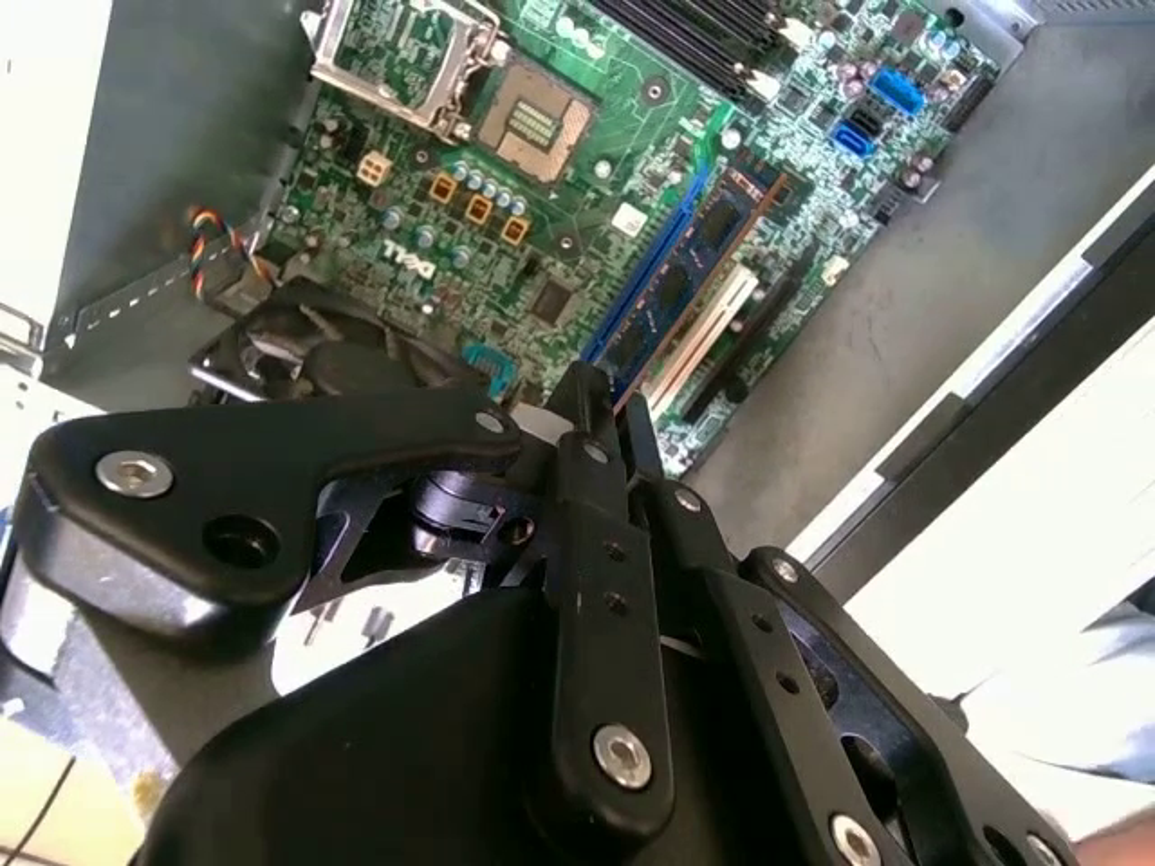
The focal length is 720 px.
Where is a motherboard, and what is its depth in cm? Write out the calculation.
Location: (636, 188)
Opposite edges: (307, 28), (850, 263)
Size in the image = √((850 - 307)² + (263 - 28)²) = 592 px
Physical size ≈ 24.9 cm
Depth = focal length × physical size / size in the image = 720 × 24.9 / 592 = 30.3 cm
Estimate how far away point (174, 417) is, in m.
0.079
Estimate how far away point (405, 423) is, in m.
0.102
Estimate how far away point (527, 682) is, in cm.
7.6
